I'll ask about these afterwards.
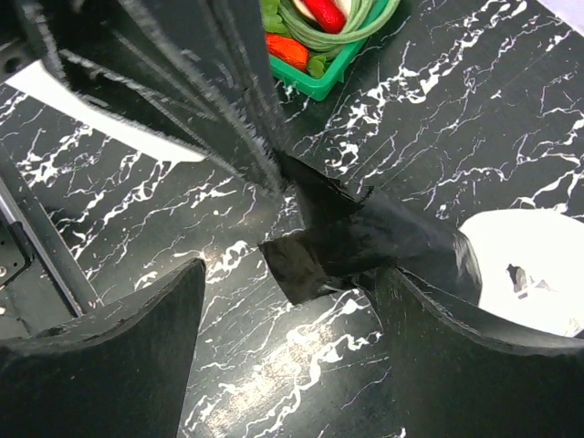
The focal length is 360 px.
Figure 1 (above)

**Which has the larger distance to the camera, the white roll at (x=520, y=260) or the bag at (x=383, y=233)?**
In this photo, of the white roll at (x=520, y=260) and the bag at (x=383, y=233), the more distant one is the white roll.

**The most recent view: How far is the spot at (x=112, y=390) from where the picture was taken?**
The estimated depth of the spot at (x=112, y=390) from the camera is 0.07 meters.

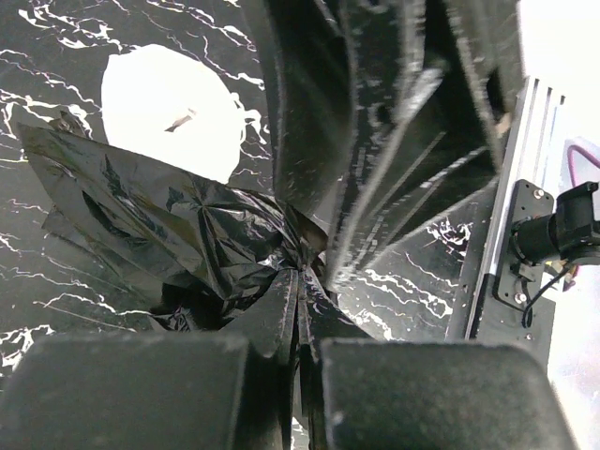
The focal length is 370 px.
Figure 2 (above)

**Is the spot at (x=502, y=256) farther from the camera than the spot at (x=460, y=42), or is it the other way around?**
Of the two, the spot at (x=502, y=256) and the spot at (x=460, y=42), the farther is the spot at (x=502, y=256).

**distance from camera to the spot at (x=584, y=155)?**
The camera sees the spot at (x=584, y=155) at a depth of 0.64 meters.

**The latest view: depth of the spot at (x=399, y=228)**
From the lens, the spot at (x=399, y=228) is about 0.15 meters away.

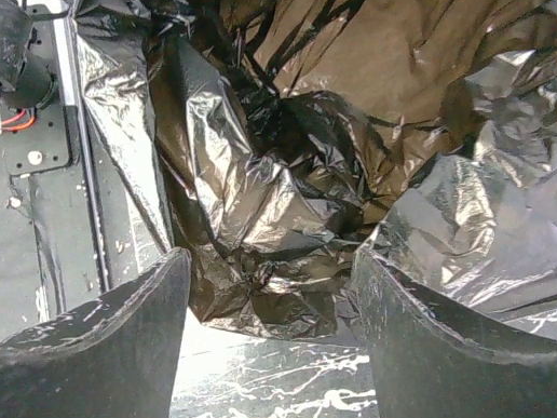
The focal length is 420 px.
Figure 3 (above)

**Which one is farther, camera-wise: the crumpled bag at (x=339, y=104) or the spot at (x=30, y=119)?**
Of the two, the crumpled bag at (x=339, y=104) and the spot at (x=30, y=119), the farther is the spot at (x=30, y=119).

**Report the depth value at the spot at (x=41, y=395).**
The picture puts the spot at (x=41, y=395) at a depth of 0.06 meters.

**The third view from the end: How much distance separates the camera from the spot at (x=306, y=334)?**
The estimated depth of the spot at (x=306, y=334) from the camera is 0.43 meters.

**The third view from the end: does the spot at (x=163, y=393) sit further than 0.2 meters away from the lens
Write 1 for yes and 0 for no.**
0

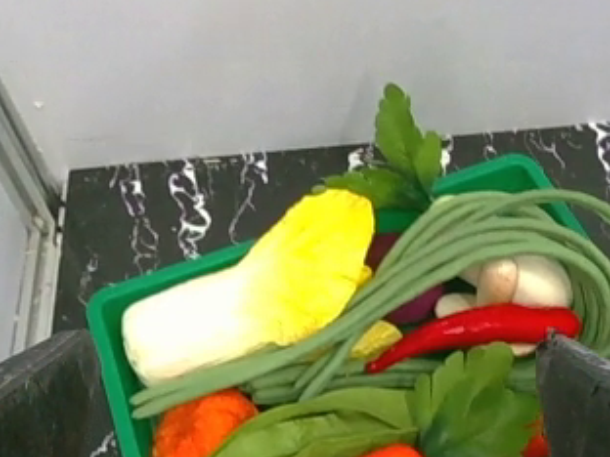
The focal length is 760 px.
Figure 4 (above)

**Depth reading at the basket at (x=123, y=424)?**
Seen from the camera, the basket at (x=123, y=424) lies at a depth of 0.51 meters.

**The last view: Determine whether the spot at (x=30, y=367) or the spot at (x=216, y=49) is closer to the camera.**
Of the spot at (x=30, y=367) and the spot at (x=216, y=49), the lower depth value goes to the spot at (x=30, y=367).

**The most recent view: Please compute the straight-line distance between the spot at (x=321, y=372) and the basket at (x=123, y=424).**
The basket at (x=123, y=424) lies at a distance from the spot at (x=321, y=372) of about 0.14 meters.

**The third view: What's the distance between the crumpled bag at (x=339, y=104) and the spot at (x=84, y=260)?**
The actual distance between the crumpled bag at (x=339, y=104) and the spot at (x=84, y=260) is close to 0.32 meters.

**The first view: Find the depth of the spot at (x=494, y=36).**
The spot at (x=494, y=36) appears at a camera distance of 0.47 meters.

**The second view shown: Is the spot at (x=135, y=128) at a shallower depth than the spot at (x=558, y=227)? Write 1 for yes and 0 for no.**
1

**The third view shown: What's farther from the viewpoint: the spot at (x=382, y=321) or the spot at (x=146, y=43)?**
Depth comparison of the spot at (x=382, y=321) and the spot at (x=146, y=43): the farther is the spot at (x=146, y=43).

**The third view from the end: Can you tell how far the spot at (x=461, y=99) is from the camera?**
The picture puts the spot at (x=461, y=99) at a depth of 0.11 meters.

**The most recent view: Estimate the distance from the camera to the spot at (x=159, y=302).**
The estimated depth of the spot at (x=159, y=302) from the camera is 0.55 meters.

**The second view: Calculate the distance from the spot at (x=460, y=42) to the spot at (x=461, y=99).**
Measured in 3D, the distance from the spot at (x=460, y=42) to the spot at (x=461, y=99) is 0.02 meters.

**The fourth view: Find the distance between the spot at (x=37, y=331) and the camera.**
The camera sees the spot at (x=37, y=331) at a depth of 0.63 meters.

